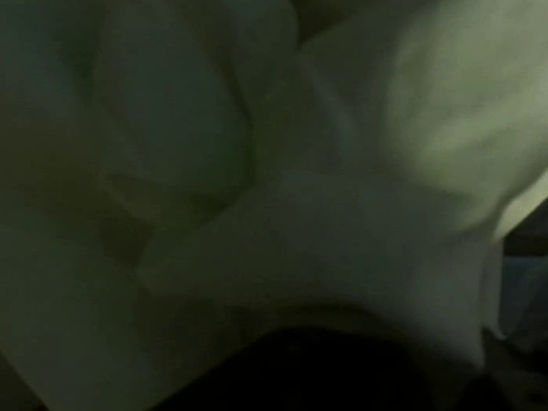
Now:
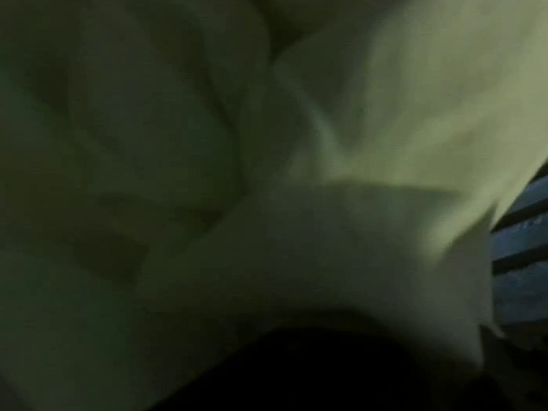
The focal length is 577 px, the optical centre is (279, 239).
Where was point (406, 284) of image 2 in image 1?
moved
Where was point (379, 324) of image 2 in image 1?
on the gripper
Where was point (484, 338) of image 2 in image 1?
on the gripper
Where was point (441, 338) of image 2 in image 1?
on the gripper
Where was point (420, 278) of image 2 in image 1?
moved
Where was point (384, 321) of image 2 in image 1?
on the gripper
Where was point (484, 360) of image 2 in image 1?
on the gripper
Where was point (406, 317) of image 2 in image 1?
on the gripper
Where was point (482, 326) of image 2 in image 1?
on the gripper
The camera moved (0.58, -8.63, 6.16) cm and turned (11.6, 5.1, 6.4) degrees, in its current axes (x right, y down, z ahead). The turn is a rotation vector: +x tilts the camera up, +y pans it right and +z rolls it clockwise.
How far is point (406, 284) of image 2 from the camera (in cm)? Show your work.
In image 1: it moved, so can't triangulate
Depth by eye ≈ 10.9 cm
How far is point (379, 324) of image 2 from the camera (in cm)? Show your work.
In image 1: it moves with the camera, so can't triangulate
Depth by eye ≈ 11.4 cm
